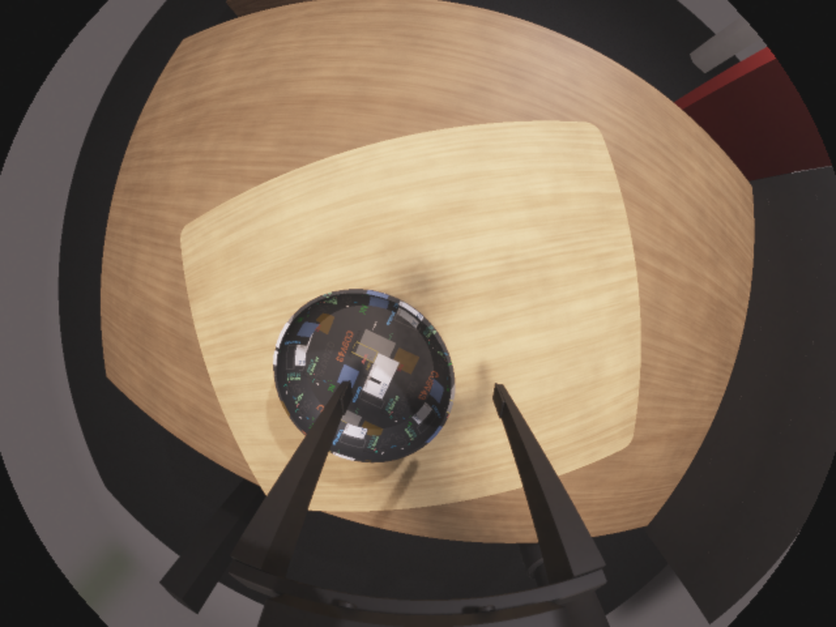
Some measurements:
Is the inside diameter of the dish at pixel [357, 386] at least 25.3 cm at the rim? Nope
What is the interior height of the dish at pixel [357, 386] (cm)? 3.0
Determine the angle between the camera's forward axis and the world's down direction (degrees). 8
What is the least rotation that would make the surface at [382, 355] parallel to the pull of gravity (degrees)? 90
